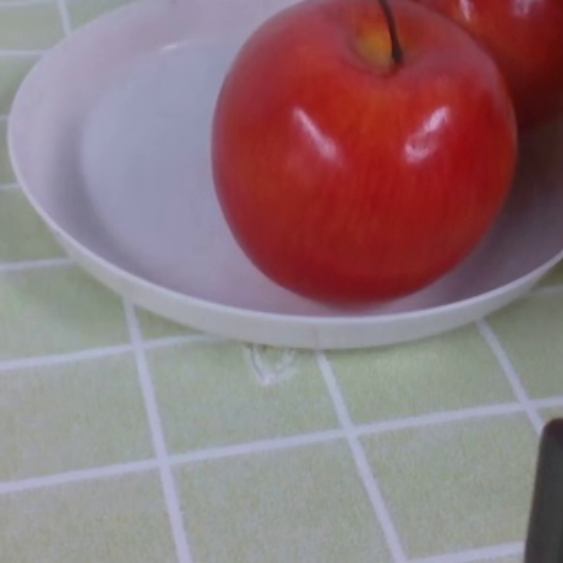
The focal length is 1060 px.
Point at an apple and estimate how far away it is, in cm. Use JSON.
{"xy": [366, 126], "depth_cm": 25.3}
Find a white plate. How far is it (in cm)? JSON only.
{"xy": [110, 117], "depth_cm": 36.6}
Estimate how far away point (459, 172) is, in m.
0.258
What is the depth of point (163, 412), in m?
0.275
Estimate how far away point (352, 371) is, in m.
0.286
